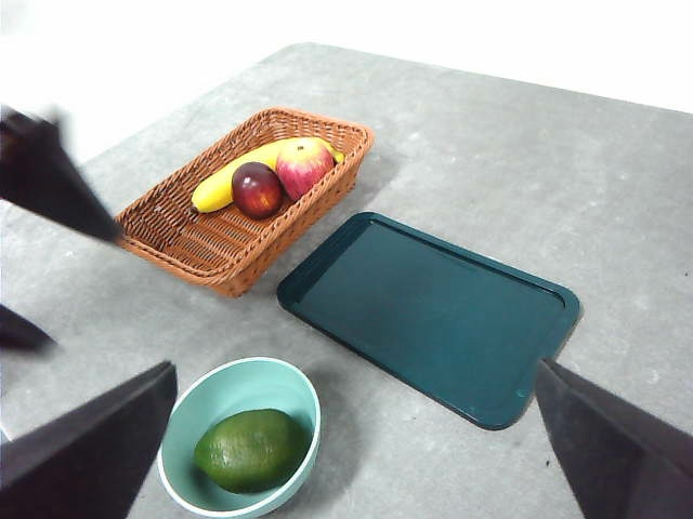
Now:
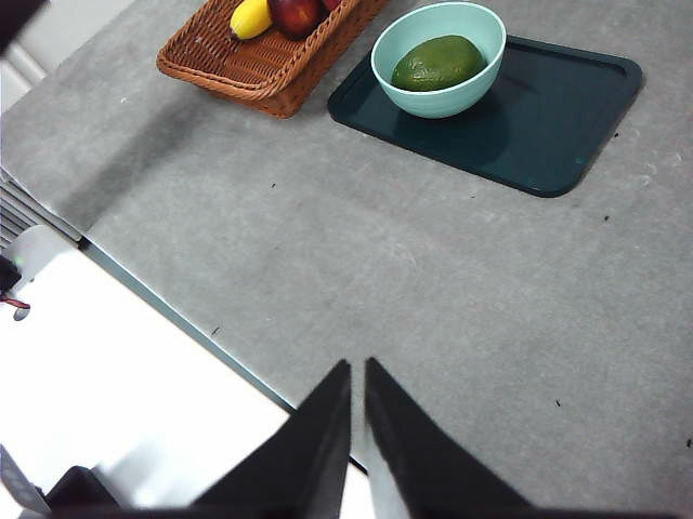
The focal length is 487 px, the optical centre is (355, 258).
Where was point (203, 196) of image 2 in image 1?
[129, 378]
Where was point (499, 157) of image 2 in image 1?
[441, 377]
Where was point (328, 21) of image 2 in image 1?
[287, 215]
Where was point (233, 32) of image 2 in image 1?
[193, 206]
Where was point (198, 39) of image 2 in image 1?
[157, 208]
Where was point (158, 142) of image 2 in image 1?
[95, 306]
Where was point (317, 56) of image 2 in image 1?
[272, 245]
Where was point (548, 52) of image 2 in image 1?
[492, 268]
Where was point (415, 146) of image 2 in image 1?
[359, 350]
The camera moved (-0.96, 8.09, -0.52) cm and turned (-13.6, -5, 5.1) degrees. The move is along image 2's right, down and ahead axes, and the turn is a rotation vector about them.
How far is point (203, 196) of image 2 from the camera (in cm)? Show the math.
Same point in image 1: (129, 378)
Lens distortion: small
Without the rotation = (129, 378) rotated by (13.6, 5, -5.1) degrees = (191, 274)
Shift in y = 274 - 196 = 78 px
Pixels from centre = 274 - 258 = 16 px
Depth = (focal length * move down - pixels from centre * move ahead) / shift = (487 * 8.09 - 16 * (-0.52)) / 78 = (3939.83 - (-8.32)) / 78 = 3948.15 / 78 = 50.6 cm
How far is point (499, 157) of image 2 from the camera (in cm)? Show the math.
Same point in image 1: (441, 377)
Lens distortion: small
Without the rotation = (441, 377) rotated by (13.6, 5, -5.1) degrees = (488, 250)
Shift in y = 250 - 157 = 93 px
Pixels from centre = 250 - 258 = -8 px
Depth = (focal length * move down - pixels from centre * move ahead) / shift = (487 * 8.09 - (-8) * (-0.52)) / 93 = (3939.83 - 4.16) / 93 = 3935.67 / 93 = 42.3 cm
